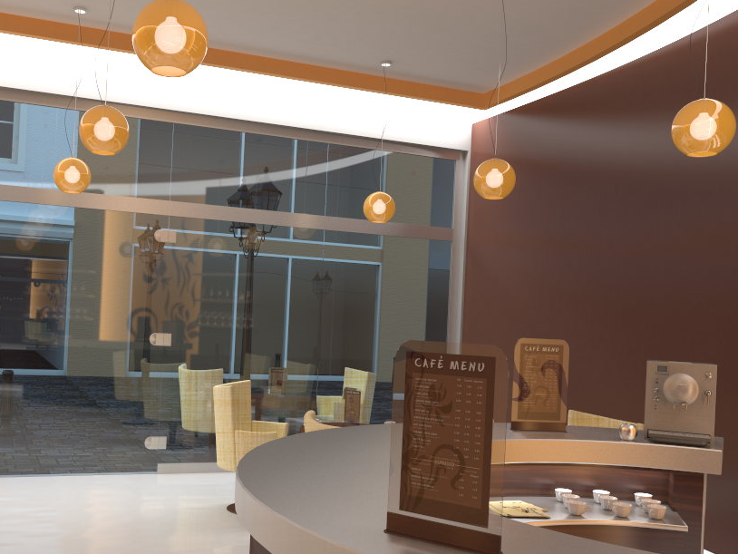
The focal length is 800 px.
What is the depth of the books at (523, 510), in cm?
321.5
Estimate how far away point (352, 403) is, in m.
6.572
